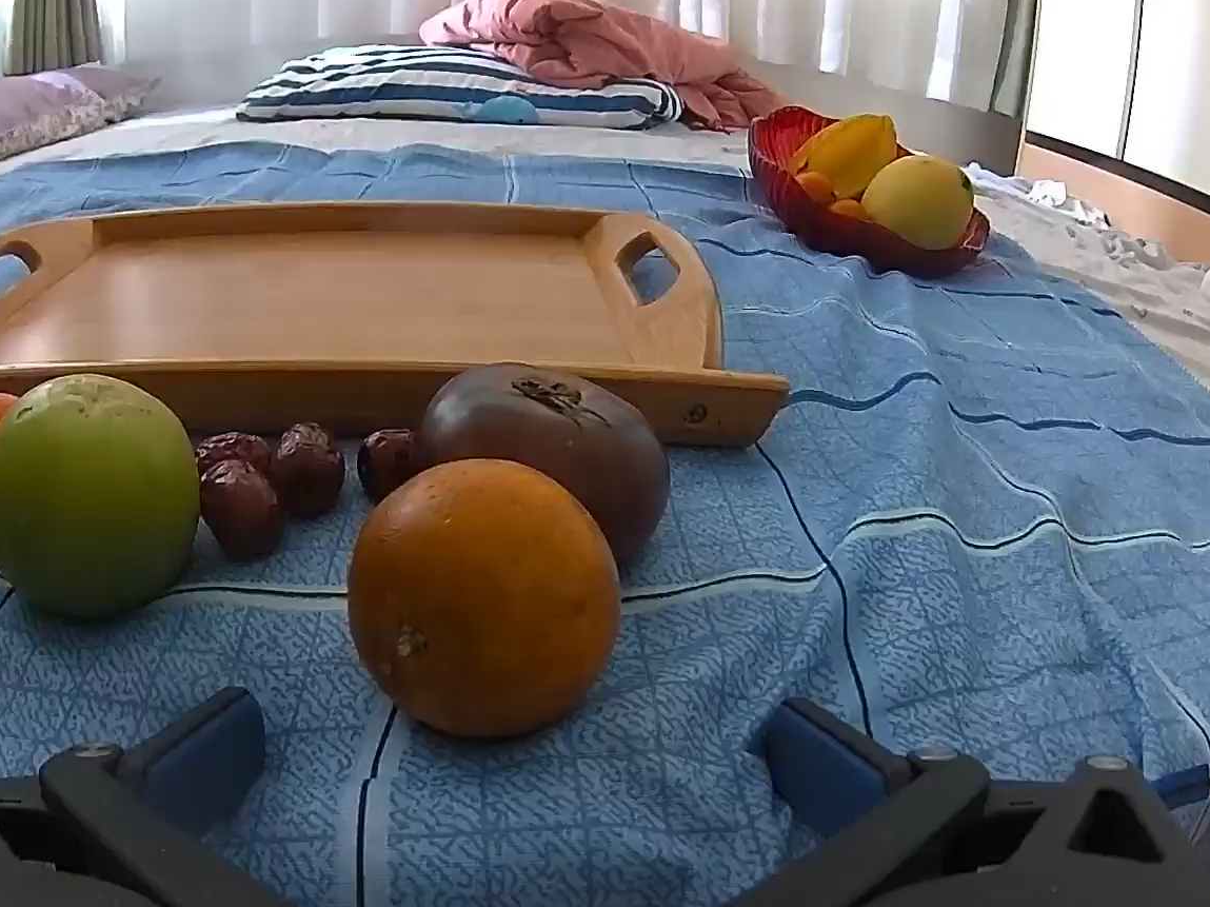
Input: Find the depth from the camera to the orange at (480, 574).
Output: 13.2cm
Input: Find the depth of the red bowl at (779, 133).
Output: 59.2cm
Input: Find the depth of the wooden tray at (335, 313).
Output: 32.5cm
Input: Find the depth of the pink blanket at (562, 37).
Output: 107.1cm
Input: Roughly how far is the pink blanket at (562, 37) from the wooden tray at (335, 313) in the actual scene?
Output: 101.1cm
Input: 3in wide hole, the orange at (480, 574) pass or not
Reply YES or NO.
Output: YES
